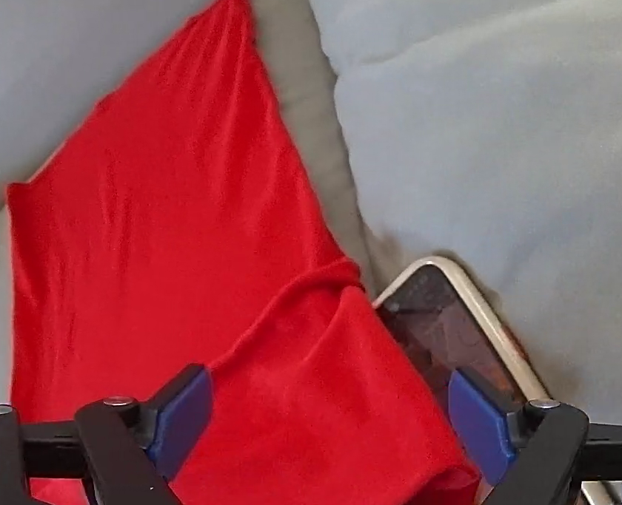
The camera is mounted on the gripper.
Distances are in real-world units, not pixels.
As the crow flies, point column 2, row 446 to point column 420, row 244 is 7.7 inches.
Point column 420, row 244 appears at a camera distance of 9.5 inches.
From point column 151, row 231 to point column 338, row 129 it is 6.4 inches.
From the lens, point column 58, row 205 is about 20.9 inches away.
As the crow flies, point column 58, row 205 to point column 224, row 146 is 9.8 inches.
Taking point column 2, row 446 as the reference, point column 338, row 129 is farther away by 10.8 inches.
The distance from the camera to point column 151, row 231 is 16.2 inches.
